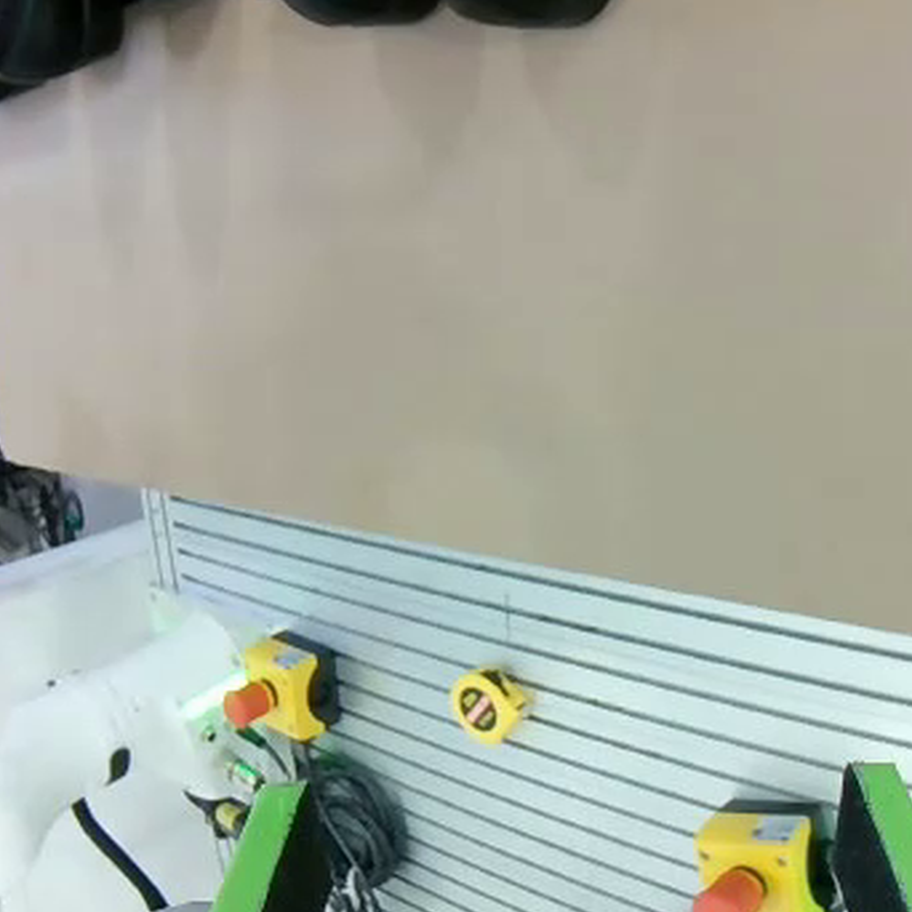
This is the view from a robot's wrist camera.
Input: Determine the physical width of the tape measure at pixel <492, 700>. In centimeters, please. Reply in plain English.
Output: About 5.9 cm.
